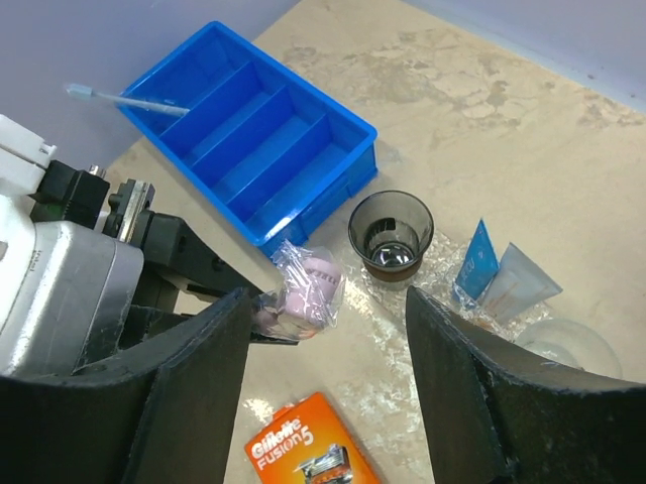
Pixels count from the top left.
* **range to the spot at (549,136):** 51.9 cm
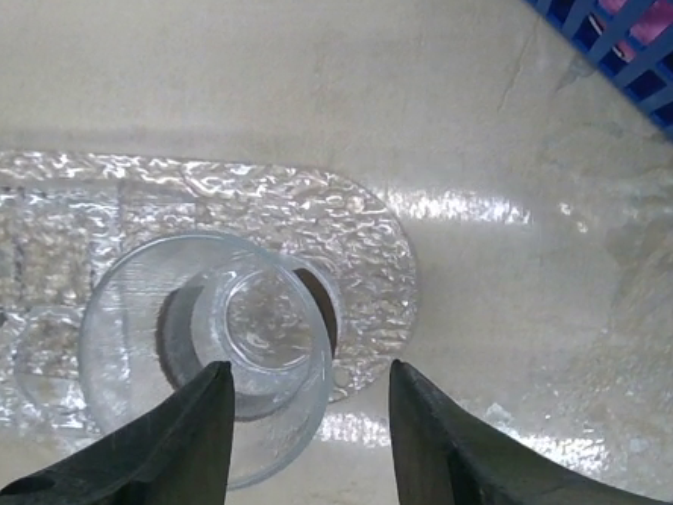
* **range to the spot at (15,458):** 31.1 cm
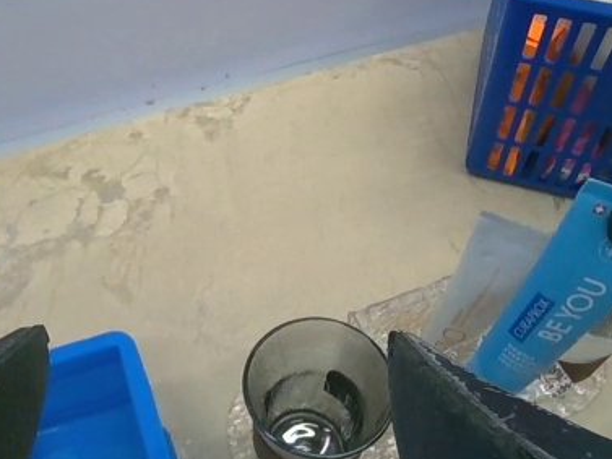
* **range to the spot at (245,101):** 64.8 cm
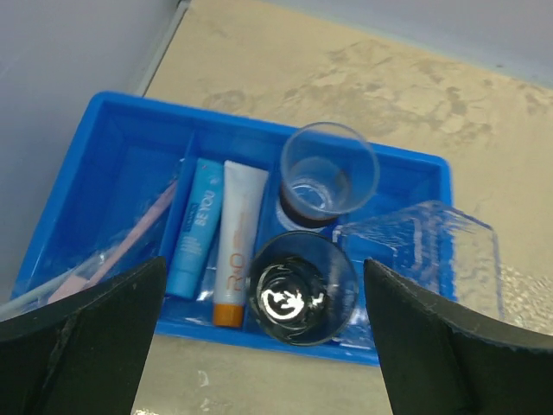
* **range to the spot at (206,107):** 41.3 cm
